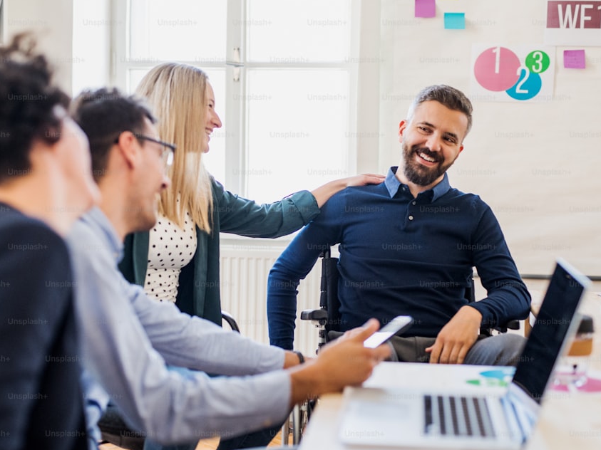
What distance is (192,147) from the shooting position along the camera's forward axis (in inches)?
88.9

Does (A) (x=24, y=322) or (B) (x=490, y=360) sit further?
(B) (x=490, y=360)

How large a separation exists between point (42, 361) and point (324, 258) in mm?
1685

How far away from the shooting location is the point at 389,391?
1.28 metres

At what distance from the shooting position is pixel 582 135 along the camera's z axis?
324cm

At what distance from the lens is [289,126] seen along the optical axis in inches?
144

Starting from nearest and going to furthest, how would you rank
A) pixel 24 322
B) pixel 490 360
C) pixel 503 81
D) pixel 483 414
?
pixel 24 322
pixel 483 414
pixel 490 360
pixel 503 81

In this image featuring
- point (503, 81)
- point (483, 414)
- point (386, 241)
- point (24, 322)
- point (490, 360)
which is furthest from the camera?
point (503, 81)

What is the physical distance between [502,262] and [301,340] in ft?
4.63

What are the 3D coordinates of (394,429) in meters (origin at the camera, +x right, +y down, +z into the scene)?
(0.14, 0.31, 1.07)

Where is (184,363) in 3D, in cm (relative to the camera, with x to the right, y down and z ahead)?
(-25, 29, 150)

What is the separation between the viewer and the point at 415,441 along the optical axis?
1.01m

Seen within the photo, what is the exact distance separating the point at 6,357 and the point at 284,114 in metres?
3.01

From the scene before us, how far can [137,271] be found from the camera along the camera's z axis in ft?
6.87

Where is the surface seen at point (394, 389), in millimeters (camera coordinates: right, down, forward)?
(173, 304, 1299)

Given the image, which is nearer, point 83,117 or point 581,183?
point 83,117

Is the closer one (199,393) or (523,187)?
(199,393)

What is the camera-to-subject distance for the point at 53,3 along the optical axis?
3.33 metres

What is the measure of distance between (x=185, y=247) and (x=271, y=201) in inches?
59.7

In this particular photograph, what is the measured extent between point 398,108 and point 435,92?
881 millimetres

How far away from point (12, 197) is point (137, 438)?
3.68ft

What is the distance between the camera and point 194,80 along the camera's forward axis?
7.55 feet

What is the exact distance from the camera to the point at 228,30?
142 inches
